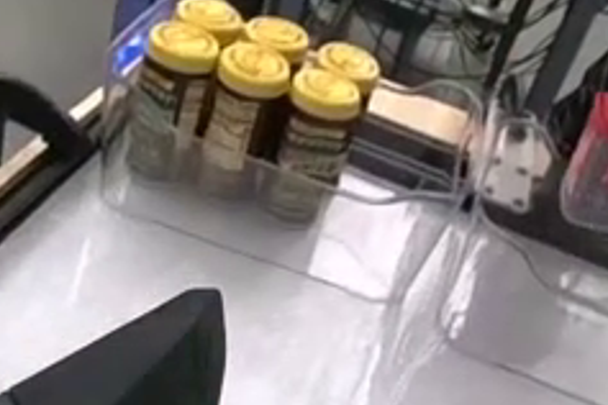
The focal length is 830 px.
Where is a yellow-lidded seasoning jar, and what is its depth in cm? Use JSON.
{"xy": [250, 88], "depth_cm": 55.8}
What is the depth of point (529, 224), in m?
0.701
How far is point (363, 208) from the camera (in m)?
0.664
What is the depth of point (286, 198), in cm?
60.2
